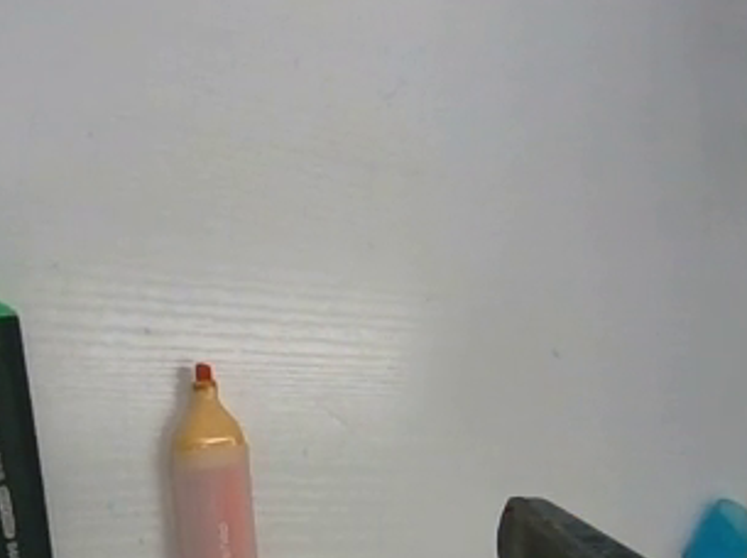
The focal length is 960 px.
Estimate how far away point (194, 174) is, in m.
0.297
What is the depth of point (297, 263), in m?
0.313
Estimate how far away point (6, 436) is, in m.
0.257
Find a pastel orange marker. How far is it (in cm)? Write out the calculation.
Pixel: (216, 554)
Edge pixels: (179, 538), (253, 531)
Apparent size = sqrt((253 - 179)^2 + (538 - 531)^2) = 74 px
Real size: about 2.2 cm
Distance from the camera = focal length * real size / apparent size = 960 * 2.2 / 74 = 28.5 cm
